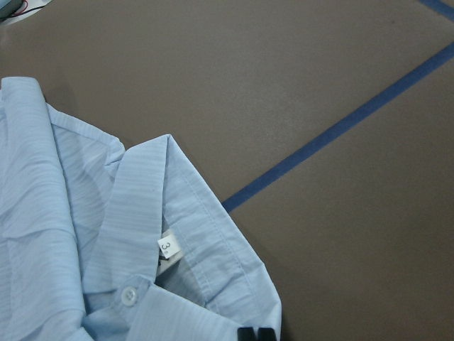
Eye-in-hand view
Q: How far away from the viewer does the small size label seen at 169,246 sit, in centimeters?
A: The camera is 22.4 cm from the small size label seen at 169,246.
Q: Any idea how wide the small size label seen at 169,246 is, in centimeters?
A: That'd be about 1.2 cm.
